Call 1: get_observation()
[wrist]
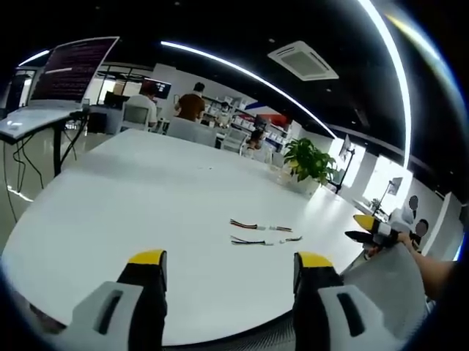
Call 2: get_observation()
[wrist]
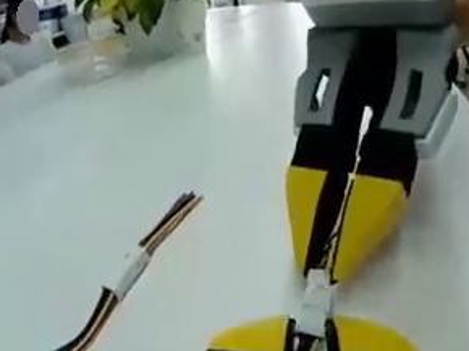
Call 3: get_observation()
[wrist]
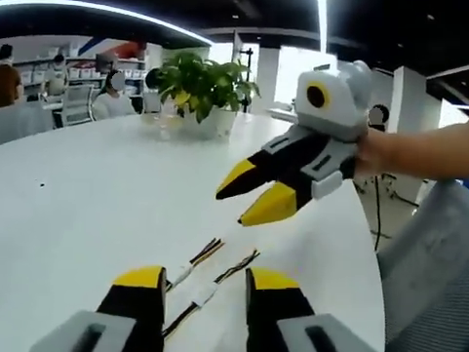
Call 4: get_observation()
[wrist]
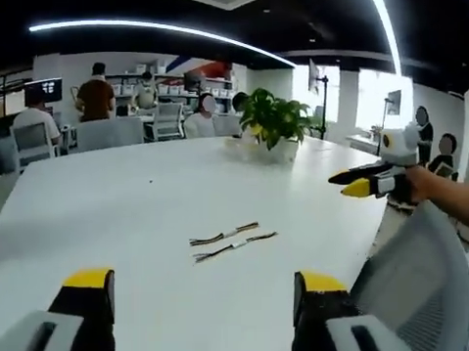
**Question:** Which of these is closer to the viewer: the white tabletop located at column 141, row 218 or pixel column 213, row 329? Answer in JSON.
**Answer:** {"result": "pixel column 213, row 329"}

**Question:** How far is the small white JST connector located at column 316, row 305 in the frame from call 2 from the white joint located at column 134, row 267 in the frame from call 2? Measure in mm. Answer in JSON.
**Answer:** {"result_mm": 104}

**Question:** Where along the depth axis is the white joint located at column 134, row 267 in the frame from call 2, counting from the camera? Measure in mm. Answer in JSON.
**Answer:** {"result_mm": 183}

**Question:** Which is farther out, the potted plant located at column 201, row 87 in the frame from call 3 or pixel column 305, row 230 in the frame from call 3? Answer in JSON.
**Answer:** {"result": "potted plant located at column 201, row 87 in the frame from call 3"}

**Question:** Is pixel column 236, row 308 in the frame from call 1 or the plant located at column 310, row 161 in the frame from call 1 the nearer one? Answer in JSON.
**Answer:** {"result": "pixel column 236, row 308 in the frame from call 1"}

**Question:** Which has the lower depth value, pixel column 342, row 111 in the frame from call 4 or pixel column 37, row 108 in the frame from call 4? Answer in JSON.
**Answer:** {"result": "pixel column 37, row 108 in the frame from call 4"}

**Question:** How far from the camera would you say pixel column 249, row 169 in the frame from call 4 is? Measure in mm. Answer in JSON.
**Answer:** {"result_mm": 817}

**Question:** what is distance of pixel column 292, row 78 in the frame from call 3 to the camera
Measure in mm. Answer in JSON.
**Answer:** {"result_mm": 5033}

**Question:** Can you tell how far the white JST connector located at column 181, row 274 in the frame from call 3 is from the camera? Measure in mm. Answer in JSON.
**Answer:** {"result_mm": 190}

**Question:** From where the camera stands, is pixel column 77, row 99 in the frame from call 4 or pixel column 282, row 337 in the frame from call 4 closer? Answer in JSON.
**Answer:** {"result": "pixel column 282, row 337 in the frame from call 4"}

